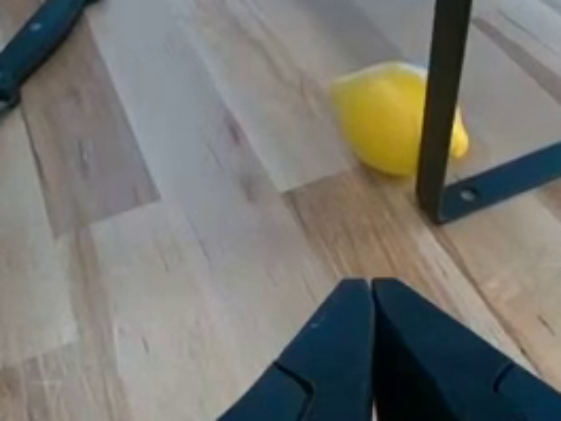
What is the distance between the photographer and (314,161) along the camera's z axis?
290mm

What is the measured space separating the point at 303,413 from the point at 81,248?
219 millimetres

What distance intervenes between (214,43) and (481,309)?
19.5 cm

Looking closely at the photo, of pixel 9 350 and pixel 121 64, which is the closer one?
pixel 9 350

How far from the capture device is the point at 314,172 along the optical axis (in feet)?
0.94

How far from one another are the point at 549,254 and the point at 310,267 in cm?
8.8

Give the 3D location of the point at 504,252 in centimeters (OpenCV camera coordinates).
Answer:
(8.3, 1.6, 25.2)

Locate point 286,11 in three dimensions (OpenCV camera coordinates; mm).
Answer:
(4, -107, 365)

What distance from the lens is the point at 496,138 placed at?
0.29 m

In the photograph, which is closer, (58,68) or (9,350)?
(9,350)

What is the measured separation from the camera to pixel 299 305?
244mm

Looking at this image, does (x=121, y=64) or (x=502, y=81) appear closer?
(x=502, y=81)

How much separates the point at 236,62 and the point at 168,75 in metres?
0.03

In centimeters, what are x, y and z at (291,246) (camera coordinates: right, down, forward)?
(0.4, 1.3, 26.2)

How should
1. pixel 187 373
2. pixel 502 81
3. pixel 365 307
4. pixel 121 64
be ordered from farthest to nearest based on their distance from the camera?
1. pixel 121 64
2. pixel 502 81
3. pixel 187 373
4. pixel 365 307

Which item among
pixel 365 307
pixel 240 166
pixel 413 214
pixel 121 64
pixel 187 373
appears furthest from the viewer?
pixel 121 64

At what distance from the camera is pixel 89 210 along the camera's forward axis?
281 mm

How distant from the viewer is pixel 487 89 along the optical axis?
1.023 feet

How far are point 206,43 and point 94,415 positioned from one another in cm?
19.9

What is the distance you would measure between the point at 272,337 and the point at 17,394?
0.08 metres

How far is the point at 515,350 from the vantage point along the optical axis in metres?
0.23

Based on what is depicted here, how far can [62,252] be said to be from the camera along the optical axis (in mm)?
268

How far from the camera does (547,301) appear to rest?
0.24 m
